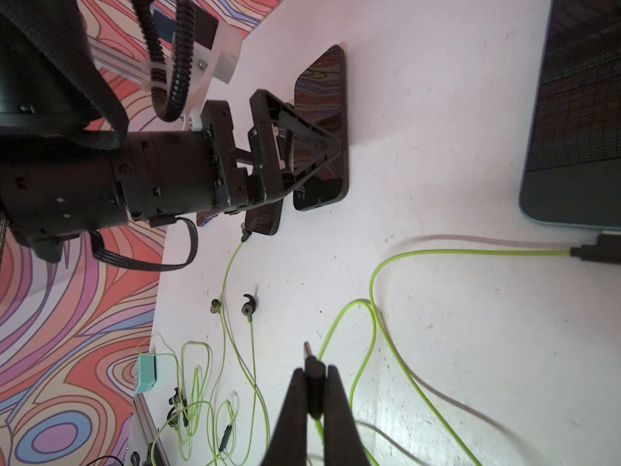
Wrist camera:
Judging by eye, the spot at pixel (x=411, y=224) is 18.8 cm from the camera.
Of the spot at pixel (x=17, y=24) and the spot at pixel (x=231, y=56), the more remote from the camera is the spot at pixel (x=231, y=56).
Seen from the camera, the spot at pixel (x=391, y=364) lies at a depth of 18.7 cm.
